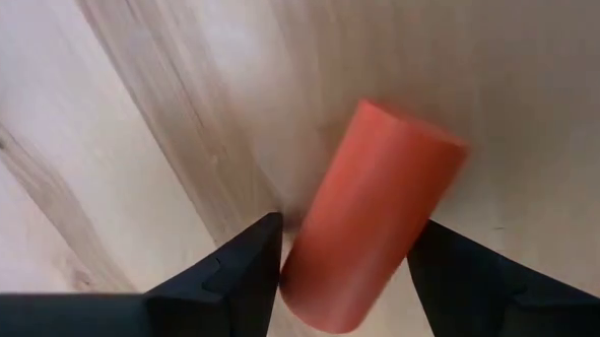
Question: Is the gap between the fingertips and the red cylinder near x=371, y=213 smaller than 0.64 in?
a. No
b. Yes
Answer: a

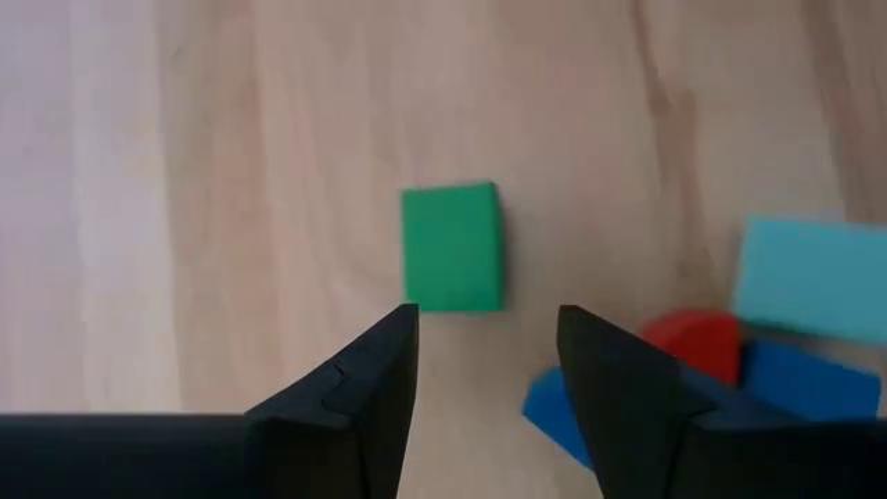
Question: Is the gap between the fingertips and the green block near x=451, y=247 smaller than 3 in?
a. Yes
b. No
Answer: a

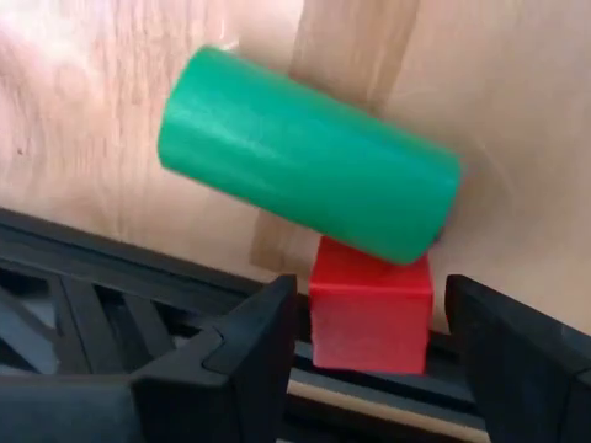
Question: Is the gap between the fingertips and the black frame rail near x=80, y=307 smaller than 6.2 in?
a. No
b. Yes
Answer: b

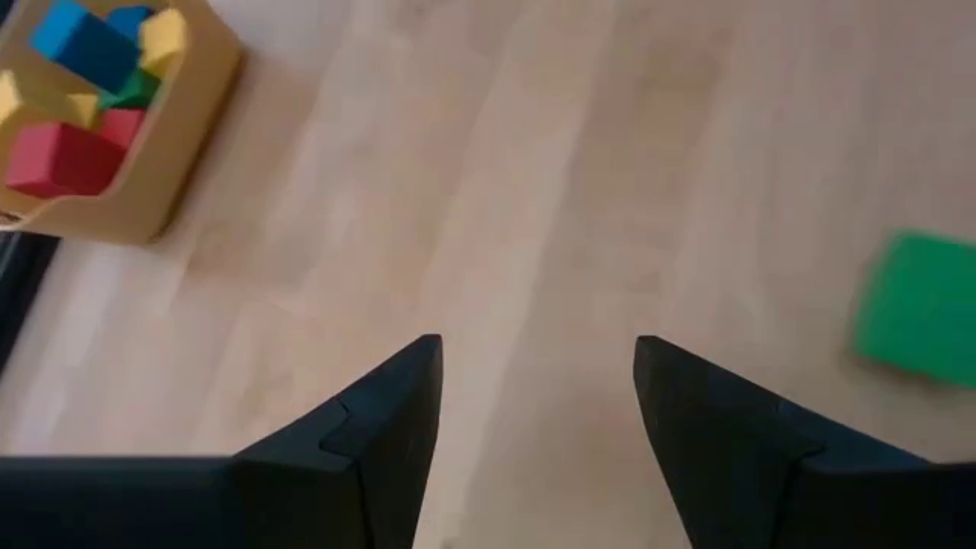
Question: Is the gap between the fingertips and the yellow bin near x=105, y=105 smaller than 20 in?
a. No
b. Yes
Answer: b

